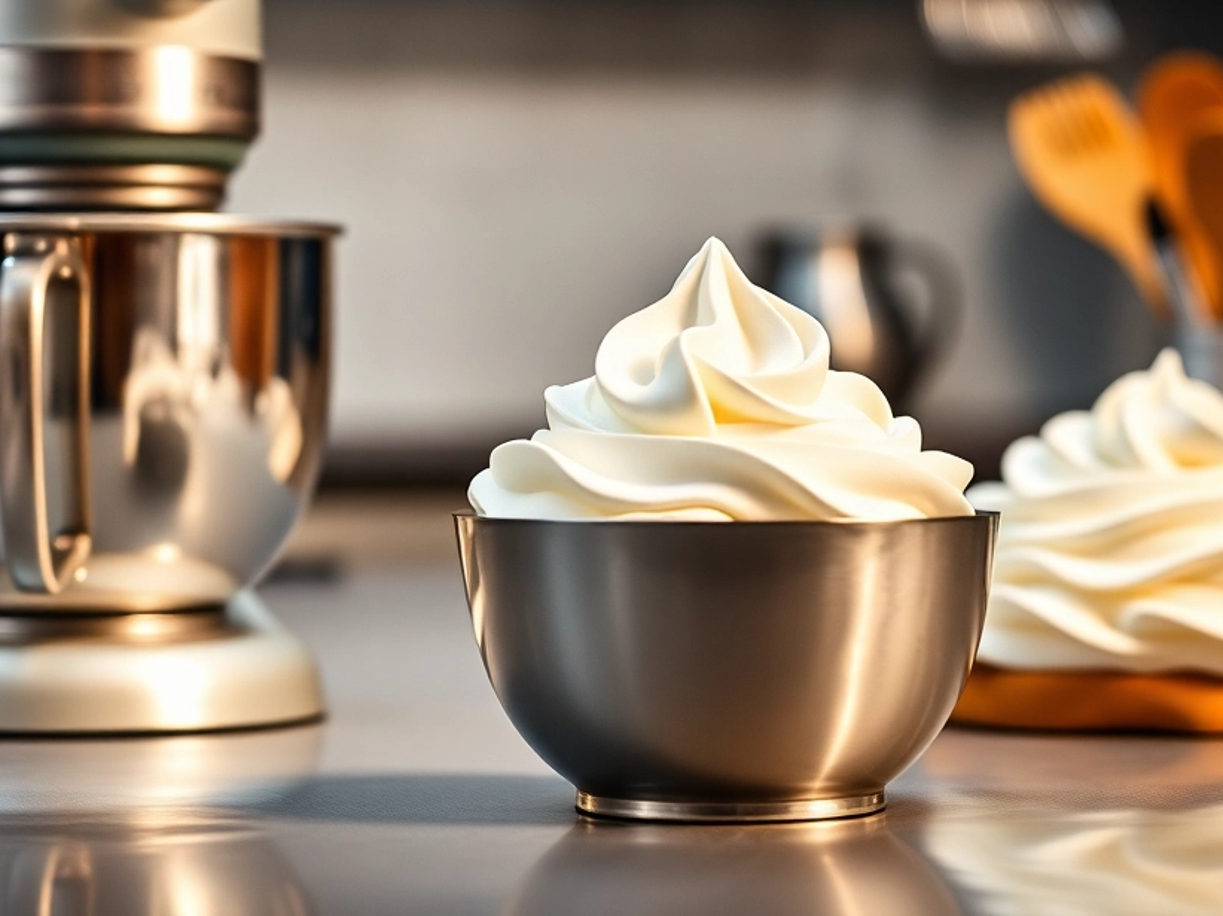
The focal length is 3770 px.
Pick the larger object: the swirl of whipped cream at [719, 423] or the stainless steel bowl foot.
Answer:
swirl of whipped cream
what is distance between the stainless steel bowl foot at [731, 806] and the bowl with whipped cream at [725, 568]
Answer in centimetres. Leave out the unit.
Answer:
8
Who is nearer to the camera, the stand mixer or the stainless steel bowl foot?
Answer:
stainless steel bowl foot
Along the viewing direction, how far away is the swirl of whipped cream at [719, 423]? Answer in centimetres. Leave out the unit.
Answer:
119
